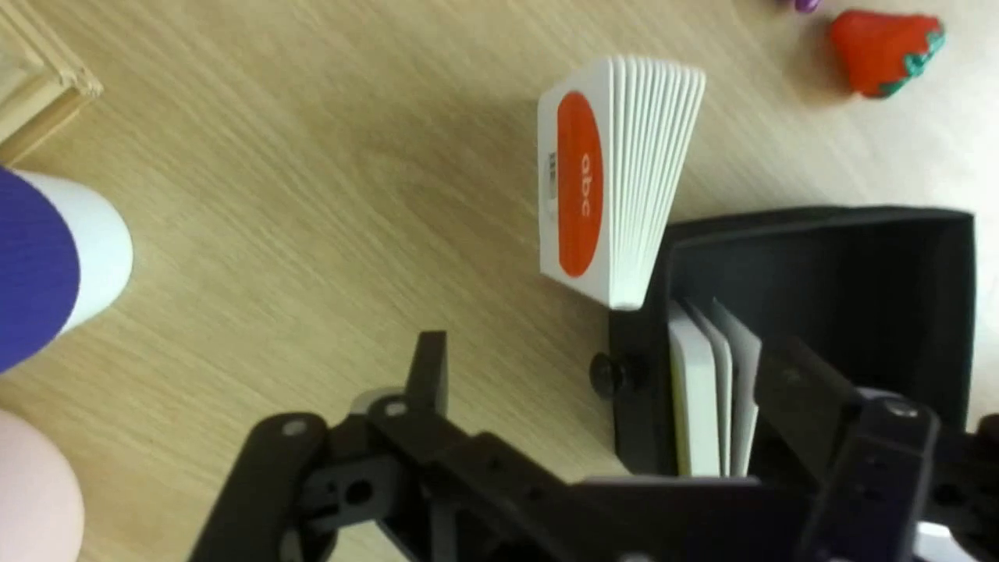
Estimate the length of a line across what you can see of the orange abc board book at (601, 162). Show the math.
Real size ≈ 10.1 cm
Opposite edges: (567, 286), (632, 56)
Size in the image = sqrt((632 - 567)^2 + (286 - 56)^2) = 239 px
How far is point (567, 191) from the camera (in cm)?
25.8
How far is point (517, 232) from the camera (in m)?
0.305
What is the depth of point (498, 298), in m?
0.308
